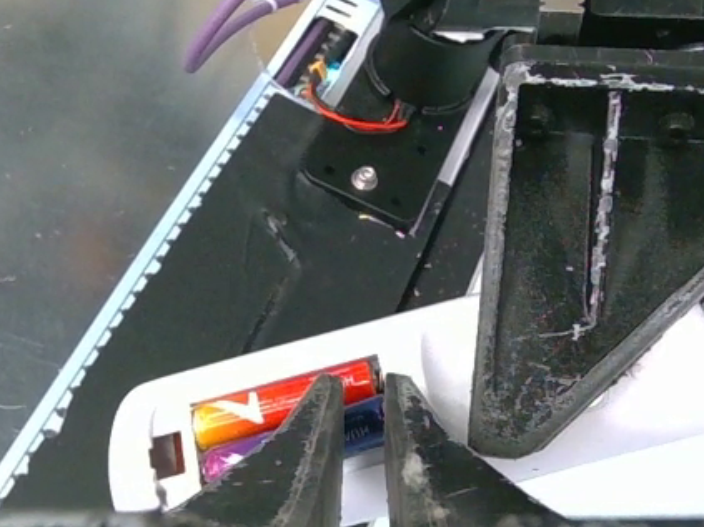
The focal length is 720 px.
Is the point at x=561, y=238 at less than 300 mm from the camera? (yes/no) yes
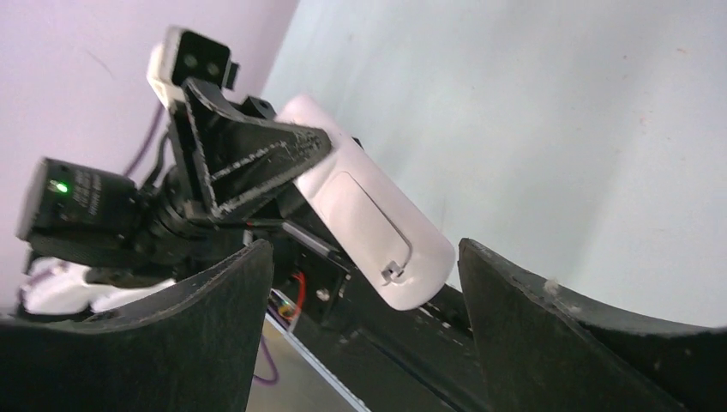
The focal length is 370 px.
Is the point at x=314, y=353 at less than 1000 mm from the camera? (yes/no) yes
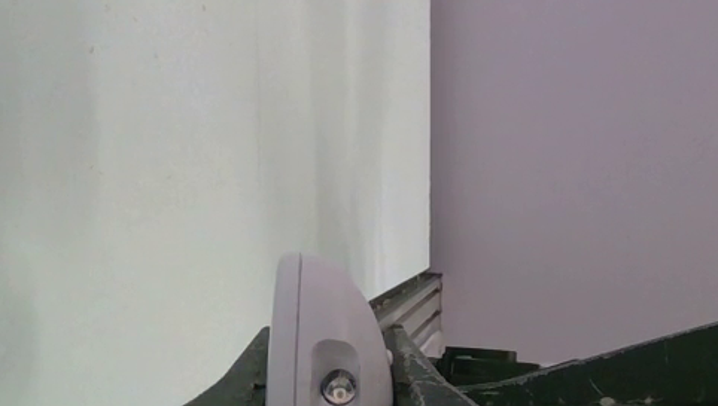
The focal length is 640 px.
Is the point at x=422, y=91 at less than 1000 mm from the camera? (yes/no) yes
